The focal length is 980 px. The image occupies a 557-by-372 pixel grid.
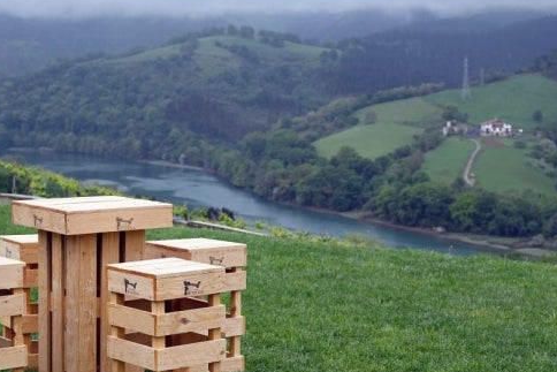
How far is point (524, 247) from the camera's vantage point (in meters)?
58.3

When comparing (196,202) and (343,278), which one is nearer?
(343,278)

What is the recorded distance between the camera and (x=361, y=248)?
1522 centimetres

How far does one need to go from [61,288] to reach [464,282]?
20.7 feet

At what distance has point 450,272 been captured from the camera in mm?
13065

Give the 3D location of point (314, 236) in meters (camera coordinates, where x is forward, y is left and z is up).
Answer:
(23.97, -0.89, -1.24)

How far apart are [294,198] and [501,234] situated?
65.7ft

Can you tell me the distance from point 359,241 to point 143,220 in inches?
635

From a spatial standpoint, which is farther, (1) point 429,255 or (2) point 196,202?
(2) point 196,202

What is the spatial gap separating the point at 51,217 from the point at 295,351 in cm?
293

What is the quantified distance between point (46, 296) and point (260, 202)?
227 feet

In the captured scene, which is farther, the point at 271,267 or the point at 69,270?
the point at 271,267

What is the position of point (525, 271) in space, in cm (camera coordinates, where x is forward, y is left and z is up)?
(1323, -333, -115)

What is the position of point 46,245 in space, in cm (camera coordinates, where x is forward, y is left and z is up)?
(780, 185, -48)

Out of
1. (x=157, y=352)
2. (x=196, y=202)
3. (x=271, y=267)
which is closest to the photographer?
(x=157, y=352)

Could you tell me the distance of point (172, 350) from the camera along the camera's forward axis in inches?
280

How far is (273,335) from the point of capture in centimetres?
978

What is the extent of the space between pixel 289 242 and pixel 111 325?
8.40 m

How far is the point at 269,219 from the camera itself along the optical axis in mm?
57435

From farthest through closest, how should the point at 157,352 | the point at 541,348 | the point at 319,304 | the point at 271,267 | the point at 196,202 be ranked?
the point at 196,202
the point at 271,267
the point at 319,304
the point at 541,348
the point at 157,352

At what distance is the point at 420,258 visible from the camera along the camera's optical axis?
45.9ft

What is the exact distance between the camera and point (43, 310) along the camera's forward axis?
25.7 ft

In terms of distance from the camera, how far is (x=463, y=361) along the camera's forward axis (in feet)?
29.5
